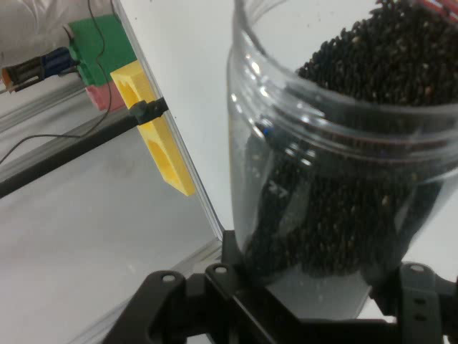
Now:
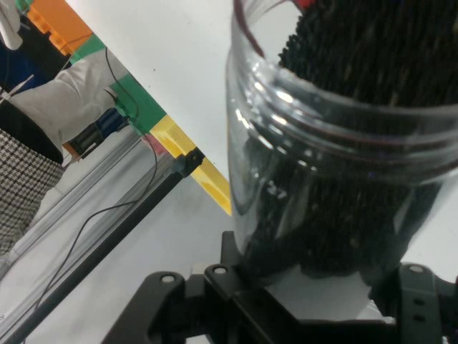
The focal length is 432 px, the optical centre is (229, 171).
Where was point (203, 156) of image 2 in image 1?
[166, 109]
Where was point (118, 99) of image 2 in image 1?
[74, 40]
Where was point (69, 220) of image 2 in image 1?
out of view
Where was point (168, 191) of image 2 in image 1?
[120, 133]
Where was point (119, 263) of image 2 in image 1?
[30, 205]
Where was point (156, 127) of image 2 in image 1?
[118, 72]
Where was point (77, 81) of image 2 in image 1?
[39, 7]
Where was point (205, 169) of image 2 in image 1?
[159, 125]
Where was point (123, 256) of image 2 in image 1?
[36, 199]
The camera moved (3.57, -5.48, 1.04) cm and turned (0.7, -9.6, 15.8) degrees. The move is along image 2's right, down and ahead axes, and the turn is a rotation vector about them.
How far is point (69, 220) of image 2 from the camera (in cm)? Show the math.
Same point in image 1: out of view, so can't triangulate
Estimated depth ≈ 274.9 cm
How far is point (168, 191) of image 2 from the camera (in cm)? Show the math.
Same point in image 1: (120, 133)
Lens distortion: small
Corrected for the turn = (120, 133) rotated by (-0.7, 9.6, -15.8) degrees = (188, 160)
Disparity in y = 160 − 191 = -31 px
Pixels from centre = 160 − 171 = -11 px
Depth = (focal length × move down − pixels from centre × move ahead) ÷ disparity = (432 × (-5.48) − (-11) × 1.04) ÷ (-31) = (-2367.36 − (-11.44)) ÷ (-31) = -2355.92 ÷ (-31) = 76.0 cm
